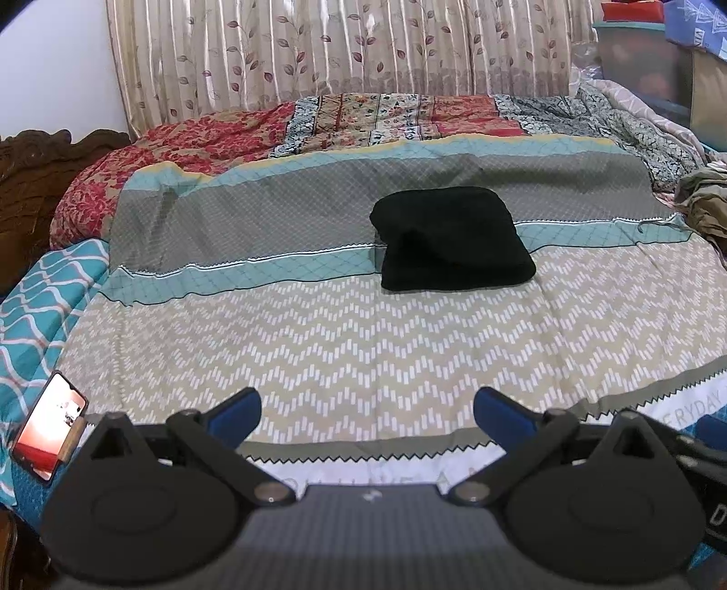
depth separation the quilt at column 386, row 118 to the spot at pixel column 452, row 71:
15 cm
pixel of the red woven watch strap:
can't see any red woven watch strap
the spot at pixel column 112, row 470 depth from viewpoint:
5 cm
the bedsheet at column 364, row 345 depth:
35 cm
